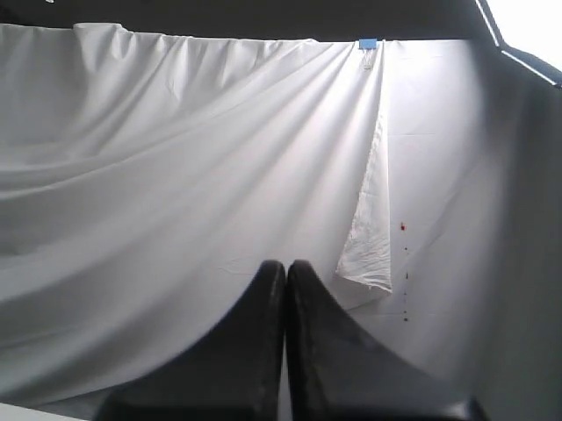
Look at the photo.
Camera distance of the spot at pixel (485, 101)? about 1.25 metres
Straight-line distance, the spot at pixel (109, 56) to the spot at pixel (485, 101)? about 1.18 metres
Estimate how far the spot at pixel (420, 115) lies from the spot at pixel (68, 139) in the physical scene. about 1.09 metres
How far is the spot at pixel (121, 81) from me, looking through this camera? about 1.42 metres
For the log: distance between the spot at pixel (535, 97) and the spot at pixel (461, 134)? about 0.22 metres
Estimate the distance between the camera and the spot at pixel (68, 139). about 1.38 metres
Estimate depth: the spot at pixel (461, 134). about 1.25 metres
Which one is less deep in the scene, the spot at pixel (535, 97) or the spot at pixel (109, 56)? the spot at pixel (535, 97)
